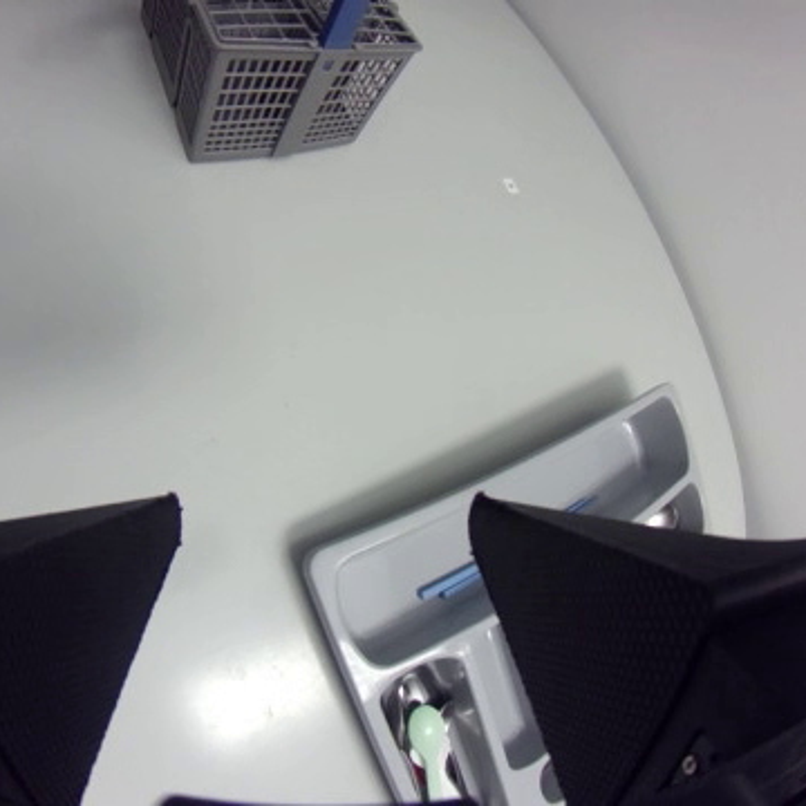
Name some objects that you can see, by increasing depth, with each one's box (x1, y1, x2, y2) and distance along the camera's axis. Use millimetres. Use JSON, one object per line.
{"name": "light green spoon", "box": [407, 705, 459, 802], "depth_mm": 261}
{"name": "gray plastic cutlery basket", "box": [141, 0, 421, 161], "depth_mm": 277}
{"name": "metal spoon", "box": [394, 672, 432, 752], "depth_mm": 280}
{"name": "gray cutlery tray", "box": [304, 385, 703, 806], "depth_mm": 423}

